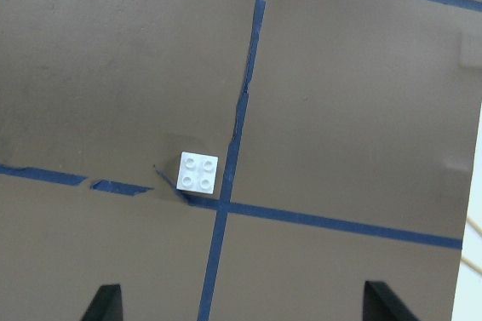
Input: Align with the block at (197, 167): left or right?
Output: left
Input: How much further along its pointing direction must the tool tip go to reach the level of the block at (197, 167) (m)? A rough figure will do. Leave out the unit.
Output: 0.18
